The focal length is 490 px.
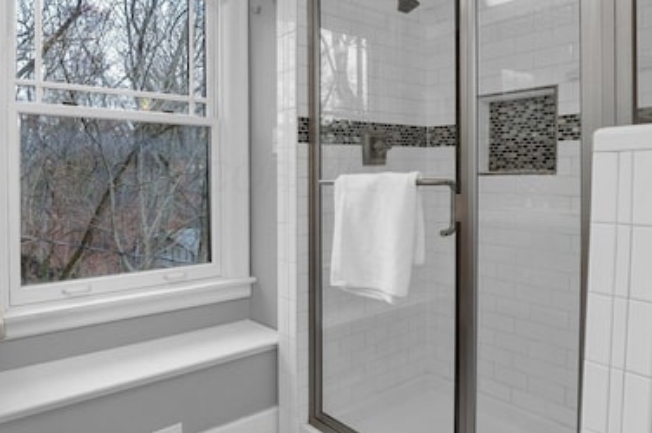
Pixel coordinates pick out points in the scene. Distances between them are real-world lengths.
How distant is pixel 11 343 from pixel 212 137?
1216 mm

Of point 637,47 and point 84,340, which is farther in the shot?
point 84,340

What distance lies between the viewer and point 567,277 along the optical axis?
202cm

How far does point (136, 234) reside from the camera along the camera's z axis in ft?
7.12

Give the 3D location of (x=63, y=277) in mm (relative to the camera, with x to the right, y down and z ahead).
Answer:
(-1109, 255, 1981)

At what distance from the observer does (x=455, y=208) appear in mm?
1631

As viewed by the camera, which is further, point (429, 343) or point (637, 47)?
point (429, 343)

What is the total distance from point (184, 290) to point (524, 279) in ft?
4.88

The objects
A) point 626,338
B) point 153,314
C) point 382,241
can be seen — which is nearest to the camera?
point 626,338

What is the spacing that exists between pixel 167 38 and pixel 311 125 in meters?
0.82

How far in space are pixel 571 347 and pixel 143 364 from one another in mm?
1646

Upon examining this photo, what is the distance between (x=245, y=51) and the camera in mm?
2356

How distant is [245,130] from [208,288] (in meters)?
0.79

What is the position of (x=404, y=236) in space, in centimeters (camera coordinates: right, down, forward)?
(27, 6, 175)

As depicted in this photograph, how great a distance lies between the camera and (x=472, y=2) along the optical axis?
152cm

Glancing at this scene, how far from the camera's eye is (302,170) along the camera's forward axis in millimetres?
2140

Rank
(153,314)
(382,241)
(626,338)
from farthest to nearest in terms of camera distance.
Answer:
1. (153,314)
2. (382,241)
3. (626,338)

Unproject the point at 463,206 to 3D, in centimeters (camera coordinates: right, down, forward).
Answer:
(43, -4, 160)

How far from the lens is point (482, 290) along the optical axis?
5.59 ft

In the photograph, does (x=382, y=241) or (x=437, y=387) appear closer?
(x=382, y=241)

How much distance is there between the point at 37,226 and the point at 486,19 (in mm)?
1875

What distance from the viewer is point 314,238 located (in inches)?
84.8

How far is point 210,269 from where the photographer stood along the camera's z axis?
2.40m
